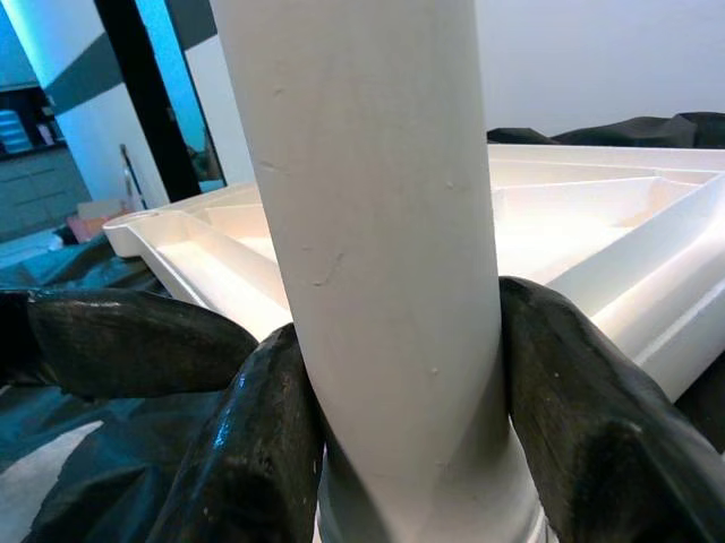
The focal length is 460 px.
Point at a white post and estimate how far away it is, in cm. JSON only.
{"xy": [358, 91], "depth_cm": 5.8}
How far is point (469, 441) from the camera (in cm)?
7.4
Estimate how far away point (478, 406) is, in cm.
7.4
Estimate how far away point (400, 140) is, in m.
0.06
